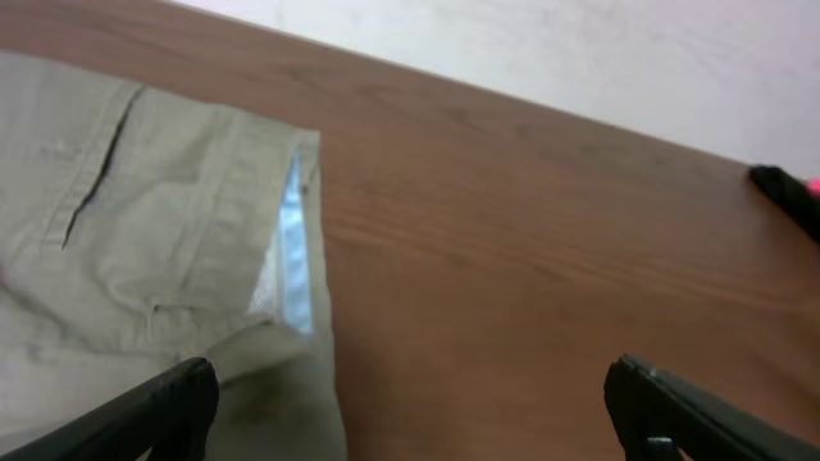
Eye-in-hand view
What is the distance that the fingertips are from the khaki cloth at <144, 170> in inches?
About 9.6 inches.
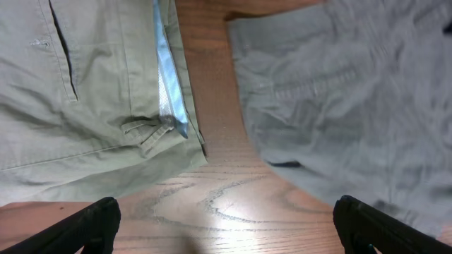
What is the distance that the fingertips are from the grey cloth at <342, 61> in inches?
About 12.9 inches.
